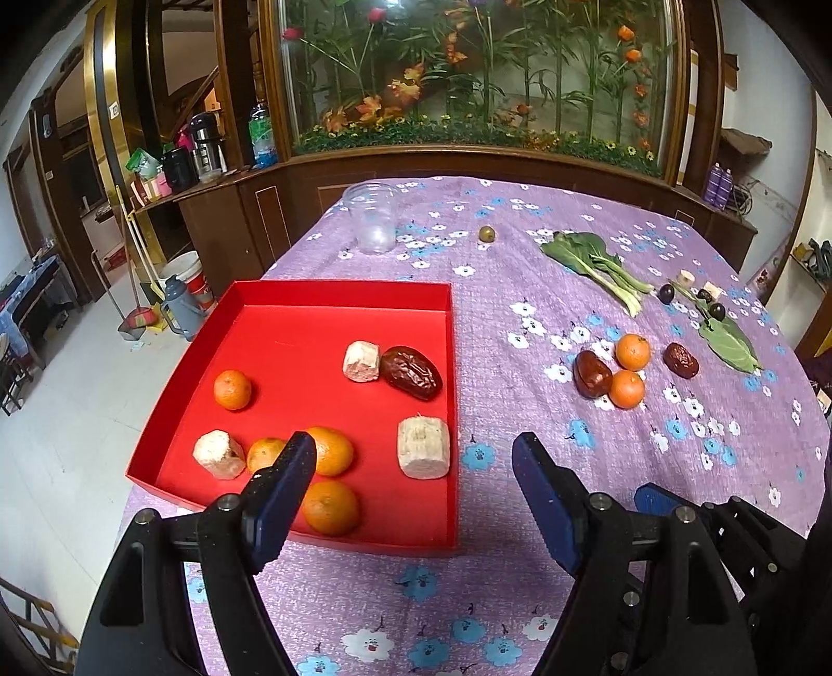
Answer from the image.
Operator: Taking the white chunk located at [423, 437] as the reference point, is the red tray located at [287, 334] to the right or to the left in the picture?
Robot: left
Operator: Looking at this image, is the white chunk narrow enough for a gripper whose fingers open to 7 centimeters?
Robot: yes
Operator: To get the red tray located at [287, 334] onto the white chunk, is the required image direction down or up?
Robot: down
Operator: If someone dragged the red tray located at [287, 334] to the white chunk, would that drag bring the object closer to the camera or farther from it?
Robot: closer
